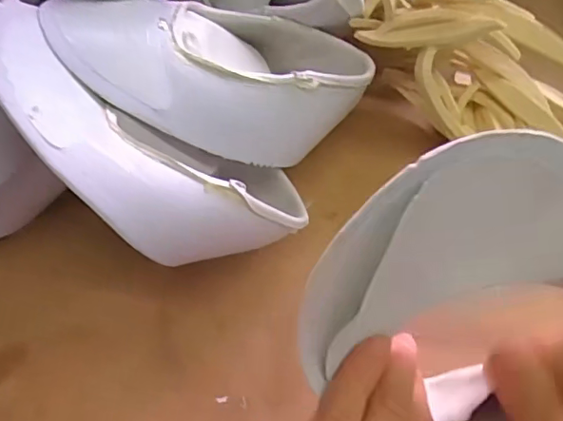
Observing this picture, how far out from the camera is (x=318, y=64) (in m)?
0.322

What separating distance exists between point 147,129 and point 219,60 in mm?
62

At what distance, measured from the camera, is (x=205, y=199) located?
0.233m

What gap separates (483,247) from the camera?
0.181m

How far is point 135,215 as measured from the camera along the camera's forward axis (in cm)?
21.8

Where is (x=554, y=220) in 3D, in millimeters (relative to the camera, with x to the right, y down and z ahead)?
(89, 3, 179)

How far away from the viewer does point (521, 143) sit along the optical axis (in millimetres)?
168

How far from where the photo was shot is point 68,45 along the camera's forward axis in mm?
248

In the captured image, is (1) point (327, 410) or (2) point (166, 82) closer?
(1) point (327, 410)

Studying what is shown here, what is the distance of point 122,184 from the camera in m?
0.216

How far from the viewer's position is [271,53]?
0.322m

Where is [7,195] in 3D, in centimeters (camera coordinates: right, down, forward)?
(-13.5, -0.8, 26.7)

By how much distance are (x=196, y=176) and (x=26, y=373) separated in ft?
0.414

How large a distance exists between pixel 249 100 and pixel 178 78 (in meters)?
0.035

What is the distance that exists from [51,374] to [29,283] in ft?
0.185

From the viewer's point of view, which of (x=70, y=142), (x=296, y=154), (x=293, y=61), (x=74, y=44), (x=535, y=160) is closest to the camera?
(x=535, y=160)

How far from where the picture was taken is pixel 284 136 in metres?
0.279

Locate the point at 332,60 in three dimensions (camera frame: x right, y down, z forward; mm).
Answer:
(30, -88, 321)

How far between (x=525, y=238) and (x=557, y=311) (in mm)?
122

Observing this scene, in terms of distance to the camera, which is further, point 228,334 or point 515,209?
point 228,334

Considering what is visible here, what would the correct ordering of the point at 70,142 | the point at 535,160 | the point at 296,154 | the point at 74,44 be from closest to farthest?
the point at 535,160 → the point at 70,142 → the point at 74,44 → the point at 296,154

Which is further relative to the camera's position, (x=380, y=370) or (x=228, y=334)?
(x=228, y=334)

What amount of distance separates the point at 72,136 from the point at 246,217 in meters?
0.079
